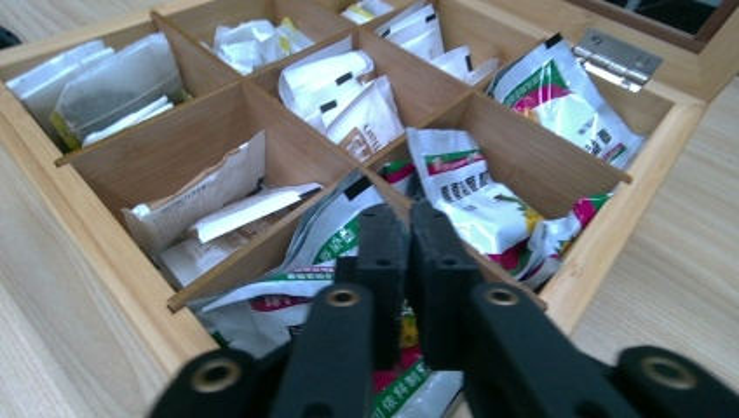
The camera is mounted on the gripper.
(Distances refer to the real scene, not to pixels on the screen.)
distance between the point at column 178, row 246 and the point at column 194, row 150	4.4cm
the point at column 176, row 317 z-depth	9.6cm
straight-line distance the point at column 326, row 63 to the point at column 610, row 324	18.7cm
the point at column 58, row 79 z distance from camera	15.1cm
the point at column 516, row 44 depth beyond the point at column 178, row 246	3.8cm
